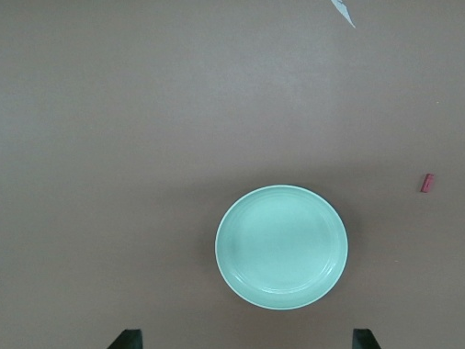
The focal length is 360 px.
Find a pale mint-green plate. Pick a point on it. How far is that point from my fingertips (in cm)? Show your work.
Where the fingertips would meet: at (248, 336), depth ≈ 16.4 cm
Pale mint-green plate: at (281, 242), depth ≈ 55.0 cm
Forward = object depth - fingertip depth = 55.0 - 16.4 = 38.6 cm
Right of the fingertips ≈ 2.7 cm
Down from the fingertips ≈ -0.1 cm
Straight-line distance = √(forward² + right² + down²) = √(38.6² + 2.7² + (-0.1)²) = 38.7 cm
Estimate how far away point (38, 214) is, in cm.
54.7
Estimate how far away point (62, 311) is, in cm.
58.4
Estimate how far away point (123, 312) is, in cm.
58.3
